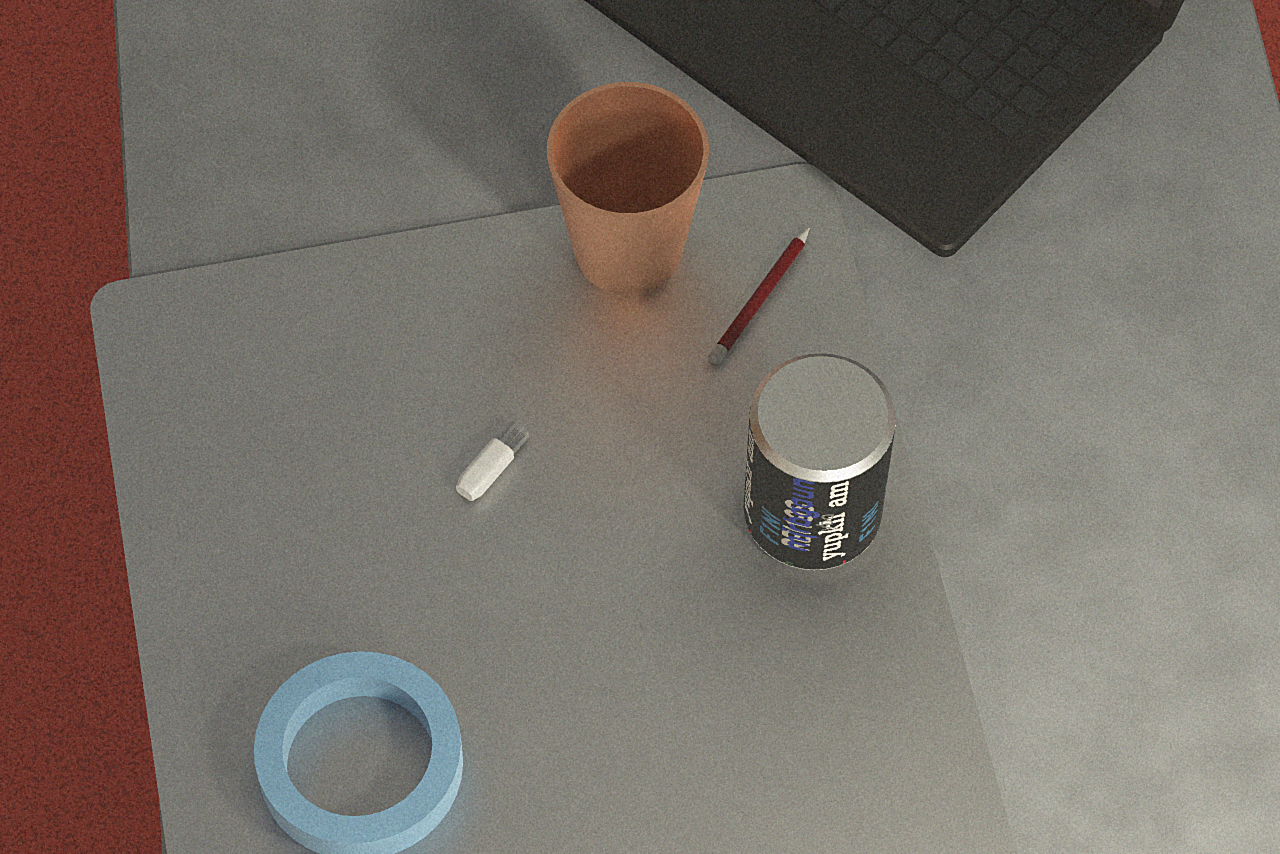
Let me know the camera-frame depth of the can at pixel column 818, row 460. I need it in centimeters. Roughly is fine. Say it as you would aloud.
One hundred sixty centimetres
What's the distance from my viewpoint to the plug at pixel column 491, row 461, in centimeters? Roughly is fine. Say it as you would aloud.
One hundred seventy-two centimetres
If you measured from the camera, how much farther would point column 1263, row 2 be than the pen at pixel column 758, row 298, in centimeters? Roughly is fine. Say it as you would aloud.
One hundred six centimetres
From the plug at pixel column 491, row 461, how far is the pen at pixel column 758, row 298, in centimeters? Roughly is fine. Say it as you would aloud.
Eighteen centimetres
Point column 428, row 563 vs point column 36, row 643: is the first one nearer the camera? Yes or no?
Yes
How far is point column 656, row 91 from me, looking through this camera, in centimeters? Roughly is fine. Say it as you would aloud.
One hundred seventy-two centimetres
